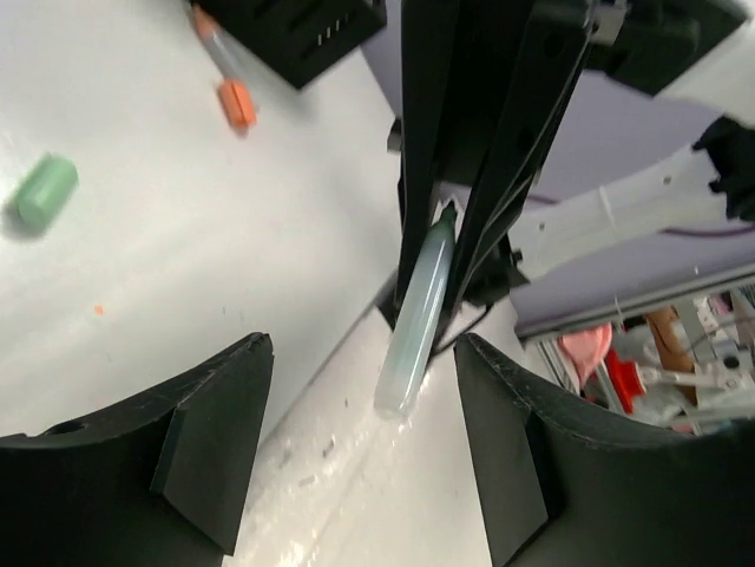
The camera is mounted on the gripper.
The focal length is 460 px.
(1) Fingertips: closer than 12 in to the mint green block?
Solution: Yes
